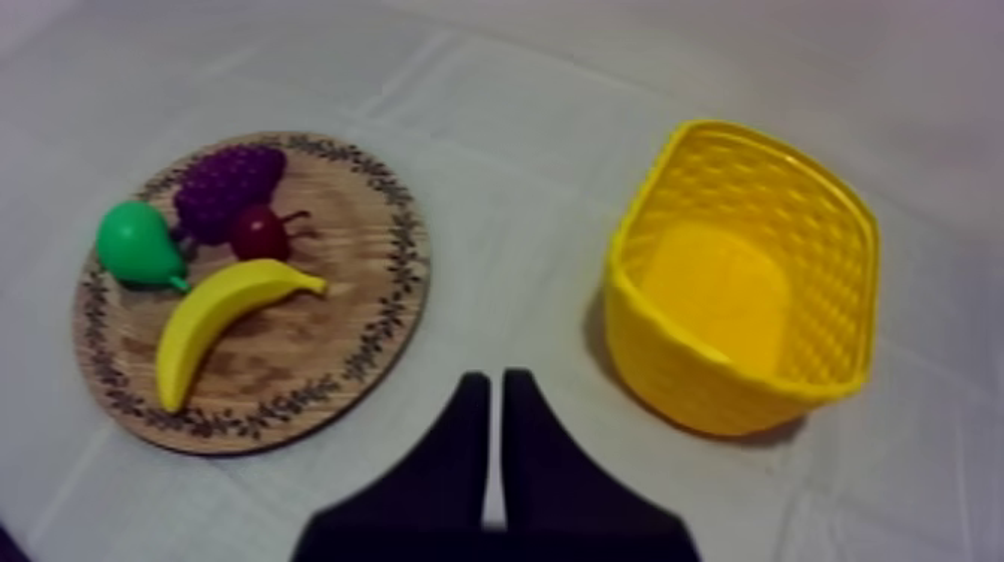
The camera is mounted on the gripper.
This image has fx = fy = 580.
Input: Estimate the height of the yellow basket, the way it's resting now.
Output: 109 mm
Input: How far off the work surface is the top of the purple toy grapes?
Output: 50 mm
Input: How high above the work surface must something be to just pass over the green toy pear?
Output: 60 mm
